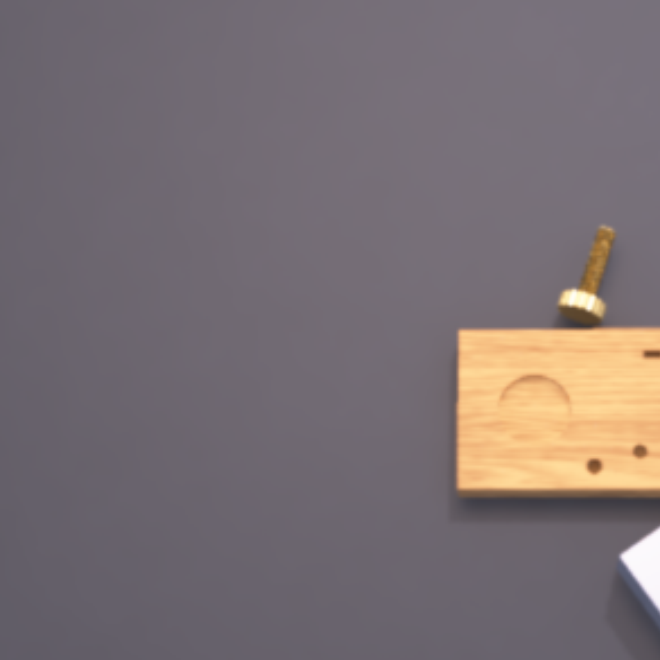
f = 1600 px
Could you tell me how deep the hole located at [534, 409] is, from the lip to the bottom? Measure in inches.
~0.2 inches.
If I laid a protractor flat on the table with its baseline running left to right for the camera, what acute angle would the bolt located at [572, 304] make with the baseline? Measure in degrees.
~70°.
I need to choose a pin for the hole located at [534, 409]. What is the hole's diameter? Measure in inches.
~1.7 inches.
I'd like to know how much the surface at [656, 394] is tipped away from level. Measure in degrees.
~0°.
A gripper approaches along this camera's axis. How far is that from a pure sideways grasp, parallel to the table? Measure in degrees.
~69°.
